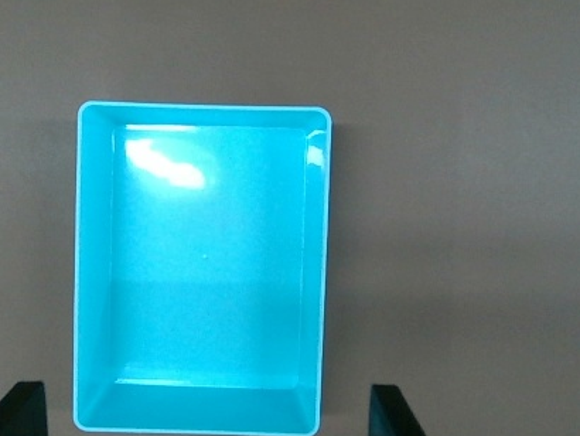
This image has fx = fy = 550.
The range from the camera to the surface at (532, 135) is 65 centimetres.
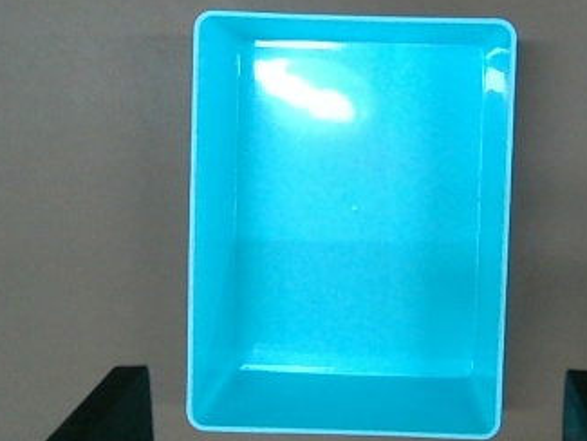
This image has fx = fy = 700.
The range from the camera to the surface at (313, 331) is 65 centimetres.
